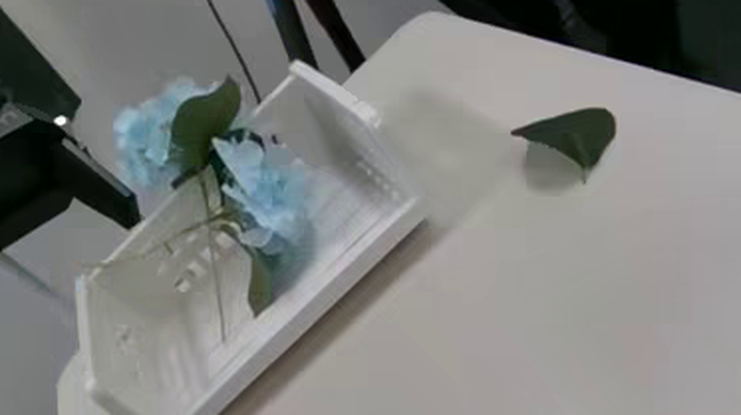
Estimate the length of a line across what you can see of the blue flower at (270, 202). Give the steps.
True size ≈ 11.2 cm
Edges: (257, 144), (281, 251)
Apparent size = sqrt((281 - 257)^2 + (251 - 144)^2) = 110 px
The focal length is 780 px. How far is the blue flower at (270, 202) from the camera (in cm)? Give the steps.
Depth = focal length * true size / apparent size = 780 * 11.2 / 110 = 79.4 cm
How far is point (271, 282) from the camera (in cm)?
82.5
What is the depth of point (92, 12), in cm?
224.4
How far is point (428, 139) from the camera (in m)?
0.844
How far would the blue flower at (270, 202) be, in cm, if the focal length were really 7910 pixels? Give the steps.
Depth = focal length * true size / apparent size = 7910 * 11.2 / 110 = 805.4 cm
